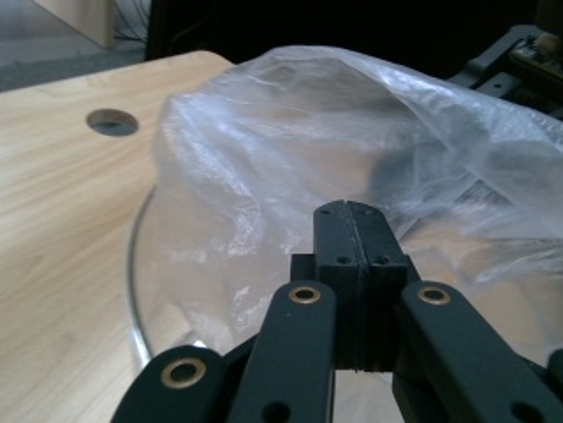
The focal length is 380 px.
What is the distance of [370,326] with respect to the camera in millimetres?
83

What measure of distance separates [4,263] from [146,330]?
10.5 cm

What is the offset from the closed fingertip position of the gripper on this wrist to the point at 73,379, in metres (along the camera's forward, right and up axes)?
(0.119, -0.139, -0.090)

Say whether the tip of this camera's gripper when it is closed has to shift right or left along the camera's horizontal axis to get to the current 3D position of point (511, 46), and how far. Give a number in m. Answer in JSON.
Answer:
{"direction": "right", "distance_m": 0.089}

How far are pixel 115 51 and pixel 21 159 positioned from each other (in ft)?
5.67

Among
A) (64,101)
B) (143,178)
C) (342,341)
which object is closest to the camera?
(342,341)

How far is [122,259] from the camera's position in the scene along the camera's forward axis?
0.974 ft

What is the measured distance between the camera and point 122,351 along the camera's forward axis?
25.0 cm

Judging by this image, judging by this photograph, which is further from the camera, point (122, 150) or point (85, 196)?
point (122, 150)

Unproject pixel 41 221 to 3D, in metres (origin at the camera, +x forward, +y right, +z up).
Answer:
(0.300, -0.179, -0.007)

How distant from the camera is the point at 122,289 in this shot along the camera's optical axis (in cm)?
28.0

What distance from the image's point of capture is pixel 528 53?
0.17 meters

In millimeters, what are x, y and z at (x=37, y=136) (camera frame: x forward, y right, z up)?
(362, -219, 68)

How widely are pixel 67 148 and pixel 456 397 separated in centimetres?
38.9

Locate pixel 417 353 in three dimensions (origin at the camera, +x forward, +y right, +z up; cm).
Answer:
(6.5, 2.4, -2.5)

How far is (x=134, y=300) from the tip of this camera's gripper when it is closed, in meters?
0.21

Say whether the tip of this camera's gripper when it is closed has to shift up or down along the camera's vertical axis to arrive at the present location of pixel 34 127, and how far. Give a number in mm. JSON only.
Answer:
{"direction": "up", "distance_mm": 85}

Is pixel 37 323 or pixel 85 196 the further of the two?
pixel 85 196

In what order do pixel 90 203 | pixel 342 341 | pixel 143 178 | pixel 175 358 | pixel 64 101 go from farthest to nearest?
pixel 64 101 → pixel 143 178 → pixel 90 203 → pixel 342 341 → pixel 175 358

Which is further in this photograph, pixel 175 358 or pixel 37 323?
pixel 37 323

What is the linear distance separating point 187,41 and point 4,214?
1447 millimetres

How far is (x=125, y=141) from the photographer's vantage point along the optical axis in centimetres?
39.4

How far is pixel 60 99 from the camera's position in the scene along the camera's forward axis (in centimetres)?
40.9

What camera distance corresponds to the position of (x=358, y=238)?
0.09m

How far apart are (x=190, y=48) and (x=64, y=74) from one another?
1.652 ft

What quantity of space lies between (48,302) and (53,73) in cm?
160.5

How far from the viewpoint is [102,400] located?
0.747 feet
